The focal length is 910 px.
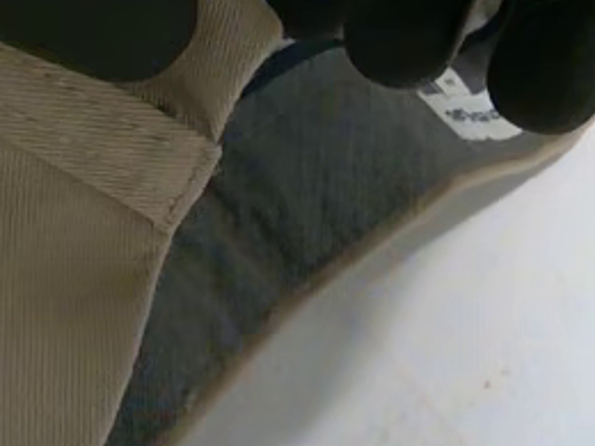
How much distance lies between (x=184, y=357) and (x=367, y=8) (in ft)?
0.257

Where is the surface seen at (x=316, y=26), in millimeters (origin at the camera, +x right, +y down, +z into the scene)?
(3, -30, 136)

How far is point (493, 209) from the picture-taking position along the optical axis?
238mm

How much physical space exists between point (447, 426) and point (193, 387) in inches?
2.20

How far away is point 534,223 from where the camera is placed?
0.243 m

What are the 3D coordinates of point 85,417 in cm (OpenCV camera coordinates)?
(-2.8, 2.6, 12.3)

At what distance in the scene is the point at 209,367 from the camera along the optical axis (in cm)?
17.1

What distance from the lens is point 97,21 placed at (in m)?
0.085

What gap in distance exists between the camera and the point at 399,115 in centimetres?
23.6

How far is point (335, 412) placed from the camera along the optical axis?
18.0cm

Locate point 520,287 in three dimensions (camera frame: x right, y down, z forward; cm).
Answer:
(5.4, 1.5, 22.6)

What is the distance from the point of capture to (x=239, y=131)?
8.15 inches

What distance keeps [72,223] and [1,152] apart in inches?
0.52

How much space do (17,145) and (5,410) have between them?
0.035m

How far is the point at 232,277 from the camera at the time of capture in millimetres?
185

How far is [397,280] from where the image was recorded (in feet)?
0.681

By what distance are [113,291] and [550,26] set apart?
67 millimetres
